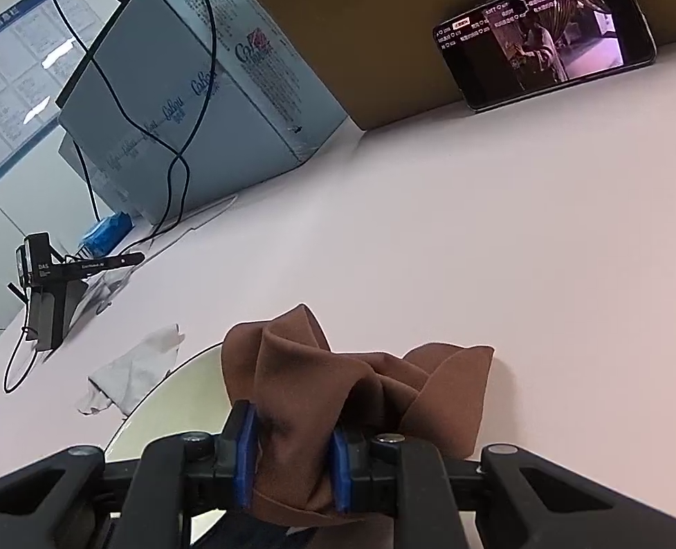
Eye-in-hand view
Work out which of pixel (269, 369) and pixel (663, 259) is closer to the camera. Answer: pixel (269, 369)
Where along the depth axis is pixel (400, 261), counting from the camera? Use millimeters. No need to be exact. Number only. Answer: 297
closer one? pixel (272, 42) / pixel (7, 84) Answer: pixel (272, 42)
